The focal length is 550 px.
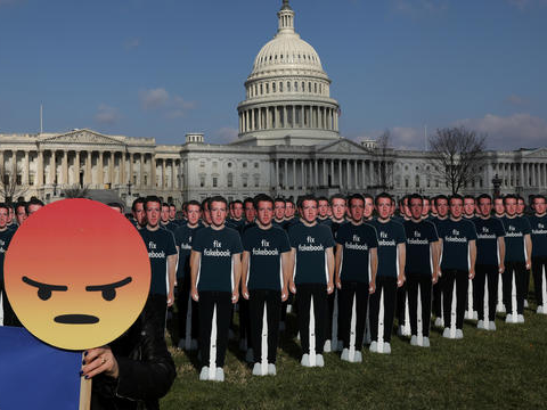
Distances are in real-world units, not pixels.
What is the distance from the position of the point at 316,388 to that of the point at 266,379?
863 mm

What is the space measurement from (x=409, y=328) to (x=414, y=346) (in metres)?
1.14

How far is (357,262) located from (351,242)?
377 millimetres

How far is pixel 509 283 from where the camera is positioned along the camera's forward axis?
12.9m

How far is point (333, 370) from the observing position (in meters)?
9.03

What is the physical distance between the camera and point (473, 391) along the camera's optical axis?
26.5ft

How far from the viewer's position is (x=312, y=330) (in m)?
9.18

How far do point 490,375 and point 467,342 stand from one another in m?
2.32

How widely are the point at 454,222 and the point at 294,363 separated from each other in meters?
4.63

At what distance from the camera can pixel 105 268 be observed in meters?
1.90

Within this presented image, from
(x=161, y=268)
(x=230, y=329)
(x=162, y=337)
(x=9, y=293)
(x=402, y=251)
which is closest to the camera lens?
(x=9, y=293)

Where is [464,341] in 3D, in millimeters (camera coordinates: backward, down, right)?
(-11239, 2727, 3809)

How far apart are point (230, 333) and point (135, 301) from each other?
10627 millimetres

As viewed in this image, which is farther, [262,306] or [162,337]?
[262,306]

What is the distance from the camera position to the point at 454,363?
9.51 meters

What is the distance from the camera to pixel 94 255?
1890 millimetres

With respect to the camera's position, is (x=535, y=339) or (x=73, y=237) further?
(x=535, y=339)

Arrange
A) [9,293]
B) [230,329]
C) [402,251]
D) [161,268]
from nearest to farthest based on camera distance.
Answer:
[9,293] → [161,268] → [402,251] → [230,329]

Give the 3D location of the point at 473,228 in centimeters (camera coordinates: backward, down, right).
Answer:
(-1152, 48, 408)

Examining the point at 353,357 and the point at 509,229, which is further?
the point at 509,229

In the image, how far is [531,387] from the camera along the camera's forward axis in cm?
822

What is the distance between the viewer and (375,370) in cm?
907

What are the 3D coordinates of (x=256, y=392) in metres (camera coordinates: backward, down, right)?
(-7.95, 2.72, -0.24)
